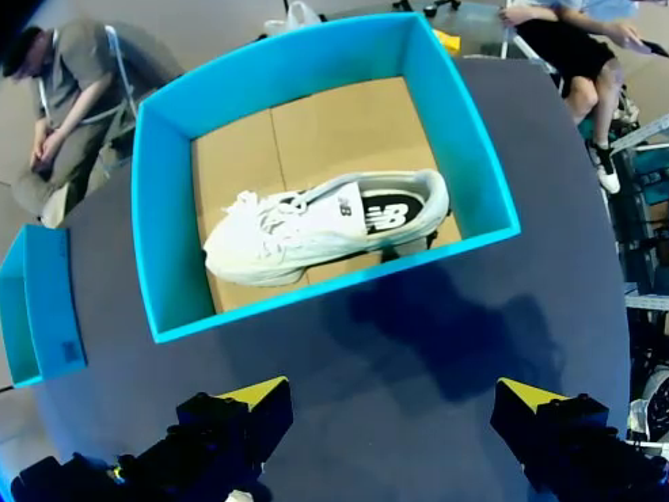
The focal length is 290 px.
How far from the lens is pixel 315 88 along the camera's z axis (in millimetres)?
386

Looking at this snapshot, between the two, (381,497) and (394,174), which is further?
(381,497)

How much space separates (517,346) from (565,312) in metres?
0.103

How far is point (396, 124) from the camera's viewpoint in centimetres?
37.9

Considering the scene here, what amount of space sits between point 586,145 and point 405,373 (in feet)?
4.199

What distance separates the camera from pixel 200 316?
338 mm

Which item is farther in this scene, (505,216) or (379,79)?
(379,79)

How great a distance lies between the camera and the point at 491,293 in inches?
13.59

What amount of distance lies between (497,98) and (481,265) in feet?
0.971

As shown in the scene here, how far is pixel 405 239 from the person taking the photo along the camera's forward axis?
28.5cm

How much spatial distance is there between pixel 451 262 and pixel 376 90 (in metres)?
0.284

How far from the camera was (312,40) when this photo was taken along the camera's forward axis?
0.283 metres

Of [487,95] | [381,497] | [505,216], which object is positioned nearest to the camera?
[505,216]

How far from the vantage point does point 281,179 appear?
387 mm

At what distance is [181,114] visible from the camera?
1.105ft

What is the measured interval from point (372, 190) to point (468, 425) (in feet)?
1.166

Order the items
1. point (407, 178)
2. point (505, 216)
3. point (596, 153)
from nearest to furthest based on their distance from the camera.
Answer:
1. point (505, 216)
2. point (407, 178)
3. point (596, 153)

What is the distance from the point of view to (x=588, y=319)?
12.63 inches

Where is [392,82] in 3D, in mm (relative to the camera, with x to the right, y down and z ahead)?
(77, -268, 387)

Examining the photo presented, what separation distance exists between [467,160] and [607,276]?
354 millimetres

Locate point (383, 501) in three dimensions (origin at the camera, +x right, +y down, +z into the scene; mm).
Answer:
(55, 399, 324)

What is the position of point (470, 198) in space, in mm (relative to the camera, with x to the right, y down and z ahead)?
(150, -62, 293)

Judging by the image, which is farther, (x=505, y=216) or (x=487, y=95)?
(x=487, y=95)
